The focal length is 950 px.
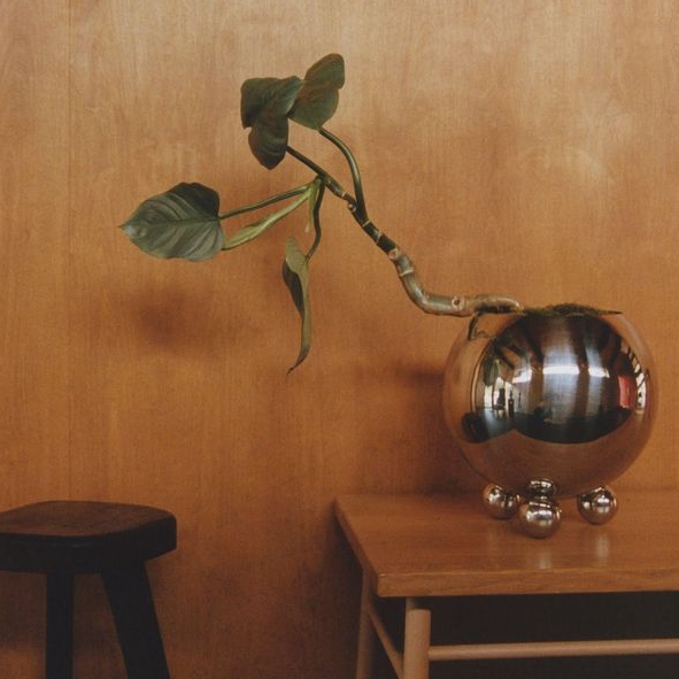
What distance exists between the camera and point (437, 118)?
169 centimetres

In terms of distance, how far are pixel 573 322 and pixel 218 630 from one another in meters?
0.84

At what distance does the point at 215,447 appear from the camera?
167 cm

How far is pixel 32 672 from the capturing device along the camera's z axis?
1665 millimetres

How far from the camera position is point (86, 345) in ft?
5.39

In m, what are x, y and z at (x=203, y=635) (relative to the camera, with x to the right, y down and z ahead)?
(-0.24, 0.53, 1.69)

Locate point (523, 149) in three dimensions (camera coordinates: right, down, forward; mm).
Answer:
(329, -340, 1705)

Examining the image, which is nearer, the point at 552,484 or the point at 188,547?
the point at 552,484

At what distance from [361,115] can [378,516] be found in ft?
2.29

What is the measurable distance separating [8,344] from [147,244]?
410 millimetres

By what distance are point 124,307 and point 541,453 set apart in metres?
0.76

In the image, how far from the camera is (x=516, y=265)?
1706mm

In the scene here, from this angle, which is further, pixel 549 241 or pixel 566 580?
pixel 549 241

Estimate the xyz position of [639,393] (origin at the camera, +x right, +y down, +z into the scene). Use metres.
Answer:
(0.42, 0.08, 1.35)

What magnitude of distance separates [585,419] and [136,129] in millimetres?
900

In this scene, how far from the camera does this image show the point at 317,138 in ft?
5.43

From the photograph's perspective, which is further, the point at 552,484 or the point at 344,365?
the point at 344,365

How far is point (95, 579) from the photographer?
169cm

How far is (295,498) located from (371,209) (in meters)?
0.53

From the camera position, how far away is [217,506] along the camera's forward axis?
5.51ft

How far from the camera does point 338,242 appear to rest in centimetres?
167
